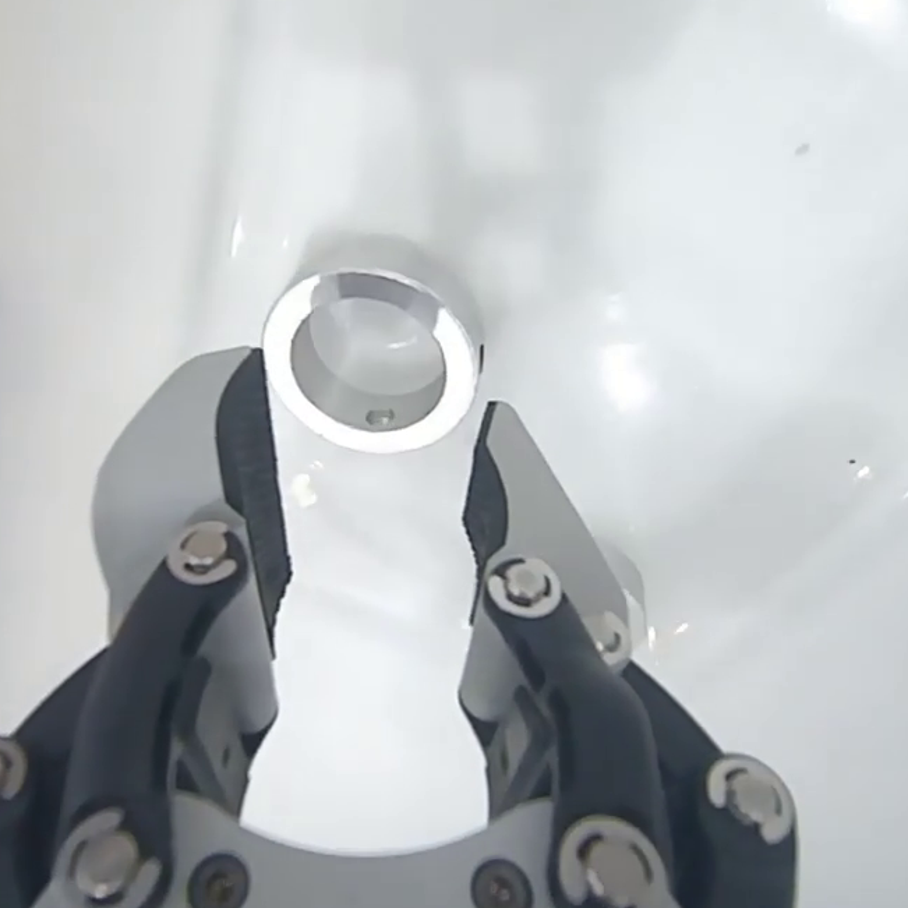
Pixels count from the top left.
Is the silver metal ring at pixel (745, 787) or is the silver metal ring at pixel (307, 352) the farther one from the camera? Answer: silver metal ring at pixel (307, 352)
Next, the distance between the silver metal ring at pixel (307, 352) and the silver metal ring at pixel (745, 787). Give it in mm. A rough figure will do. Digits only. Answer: 125
